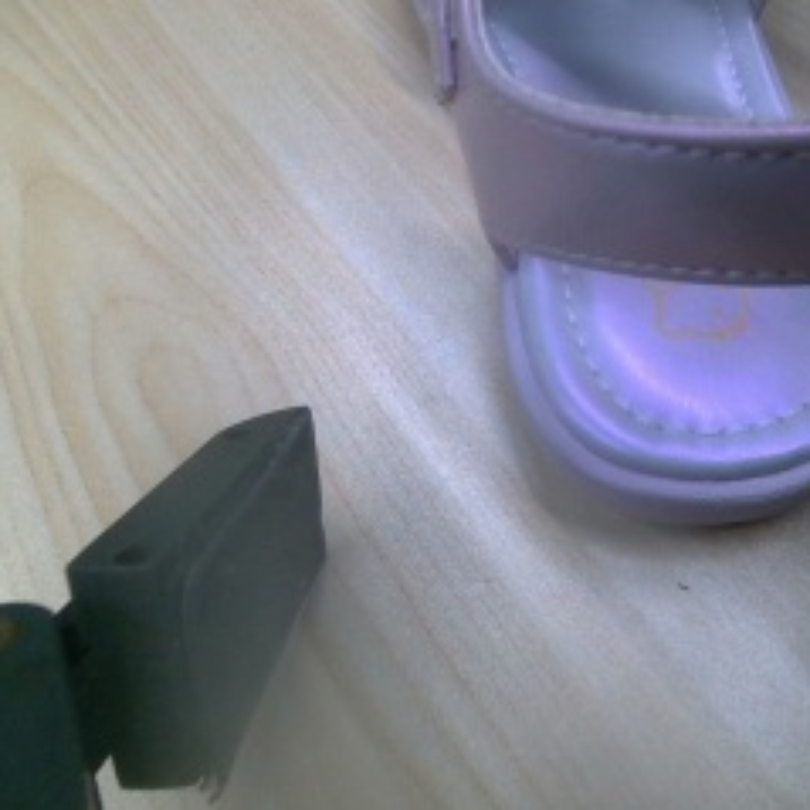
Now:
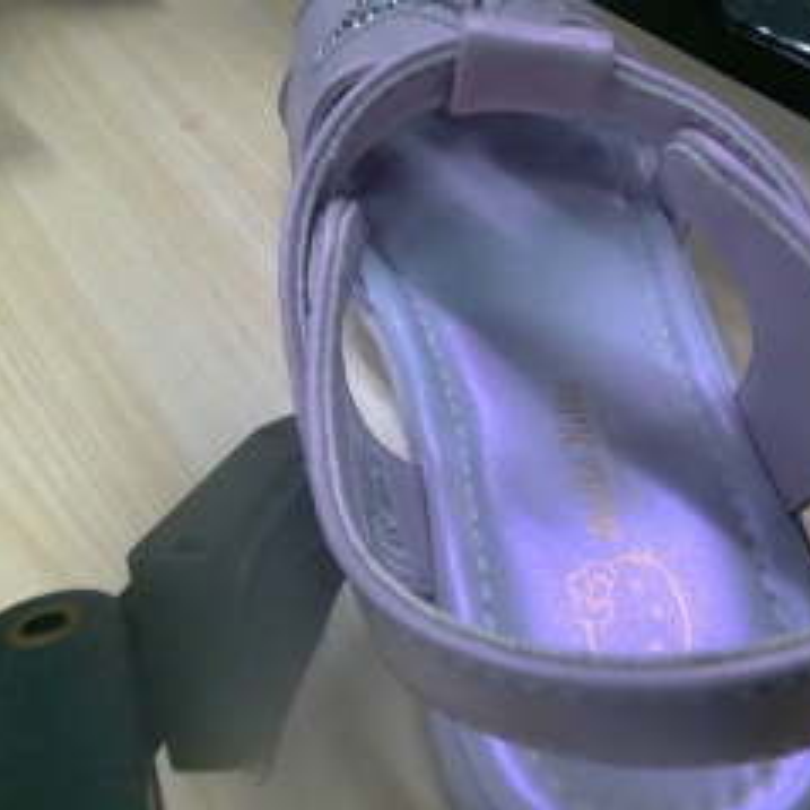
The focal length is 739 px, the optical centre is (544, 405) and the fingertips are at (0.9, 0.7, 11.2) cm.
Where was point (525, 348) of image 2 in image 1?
[608, 83]
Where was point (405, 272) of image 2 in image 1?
[494, 15]
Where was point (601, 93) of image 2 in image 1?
out of view
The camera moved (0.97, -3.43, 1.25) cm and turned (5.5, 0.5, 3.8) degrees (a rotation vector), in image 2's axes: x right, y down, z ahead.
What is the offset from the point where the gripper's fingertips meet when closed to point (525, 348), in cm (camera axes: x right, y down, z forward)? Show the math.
In image 1: (608, 83)
Lens distortion: small
Corrected for the turn = (608, 83) rotated by (-5.5, -0.5, -3.8) degrees = (581, 161)
Disparity in y = 161 - 348 = -187 px
Pixels from centre = 161 - 405 = -244 px
Depth = (focal length * move down - pixels from centre * move ahead) / disparity = (739 * (-3.43) - (-244) * 1.25) / (-187) = (-2534.77 - (-305)) / (-187) = -2229.77 / (-187) = 11.9 cm
Right of the camera = (x - centre x) * depth / focal length = (525 - 544) * 11.9 / 739 = -0.3 cm
Down from the camera = (y - centre y) * depth / focal length = (348 - 405) * 11.9 / 739 = -0.9 cm
Offset = (right, down, depth) - fingertips = (-0.3, -0.9, 11.9) - (0.9, 0.7, 11.2) = (-1.2, -1.6, 0.7) cm
If I closed now, would that point be between the fingertips? maybe
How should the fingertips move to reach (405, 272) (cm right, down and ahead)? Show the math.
In image 1: (494, 15)
Lens distortion: small
Corrected for the turn = (494, 15) rotated by (-5.5, -0.5, -3.8) degrees = (467, 105)
Disparity in y = 105 - 272 = -167 px
Pixels from centre = 105 - 405 = -300 px
Depth = (focal length * move down - pixels from centre * move ahead) / disparity = (739 * (-3.43) - (-300) * 1.25) / (-167) = (-2534.77 - (-375)) / (-167) = -2159.77 / (-167) = 12.9 cm
Right of the camera = (x - centre x) * depth / focal length = (405 - 544) * 12.9 / 739 = -2.4 cm
Down from the camera = (y - centre y) * depth / focal length = (272 - 405) * 12.9 / 739 = -2.3 cm
Offset = (right, down, depth) - fingertips = (-2.4, -2.3, 12.9) - (0.9, 0.7, 11.2) = (-3.3, -3.0, 1.7) cm
If I closed now, would that point be between the fingertips? no
